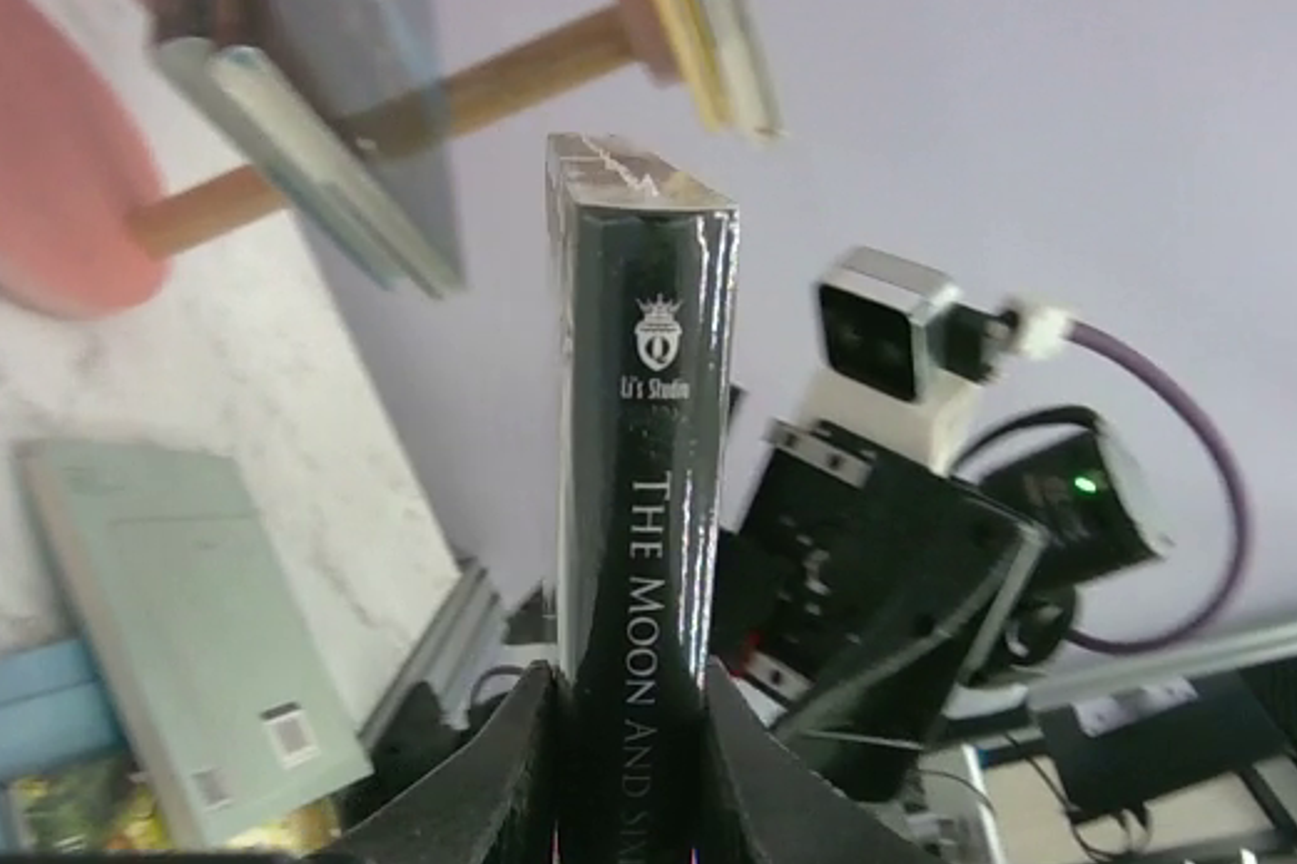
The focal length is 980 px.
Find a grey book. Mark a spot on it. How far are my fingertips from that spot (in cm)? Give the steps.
Where the fingertips would meet: pixel (624, 656), depth ≈ 14.9 cm
Grey book: pixel (230, 705), depth ≈ 50.3 cm
Forward = object depth − fingertip depth = 50.3 − 14.9 = 35.4 cm
Right of the fingertips ≈ -20.8 cm
Down from the fingertips ≈ 7.0 cm
Distance = √(forward² + right² + down²) = √(35.4² + (-20.8)² + 7.0²) = 41.7 cm
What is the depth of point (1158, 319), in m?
0.800
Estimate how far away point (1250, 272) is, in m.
0.776
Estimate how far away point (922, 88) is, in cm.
74.5
